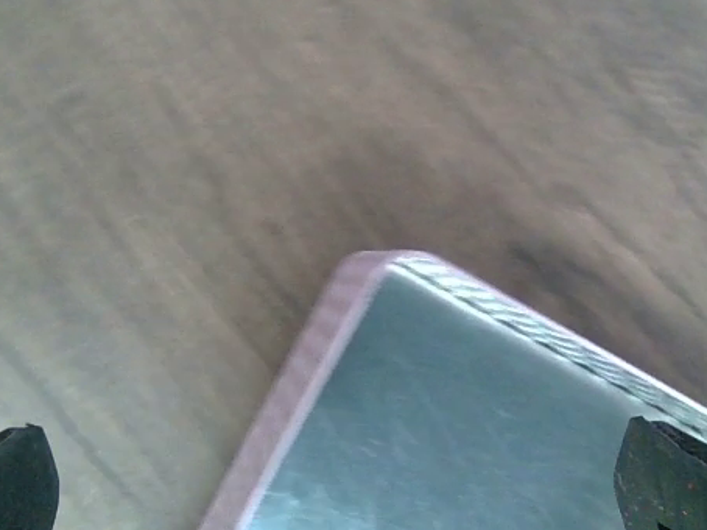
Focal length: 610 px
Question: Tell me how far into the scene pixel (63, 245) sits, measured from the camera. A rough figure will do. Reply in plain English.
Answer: Depth: 20cm.

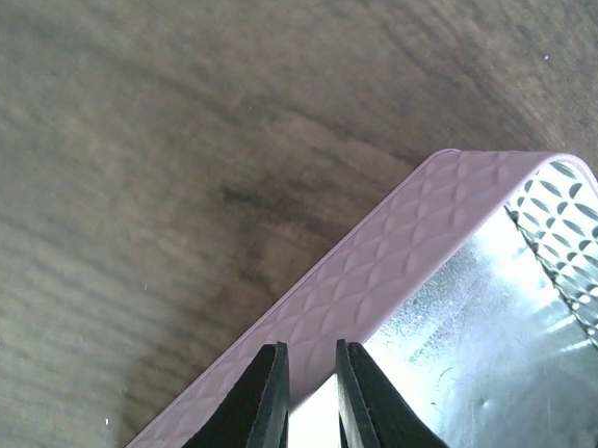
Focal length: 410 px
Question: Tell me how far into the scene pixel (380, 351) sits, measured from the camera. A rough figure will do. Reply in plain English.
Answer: Depth: 15cm.

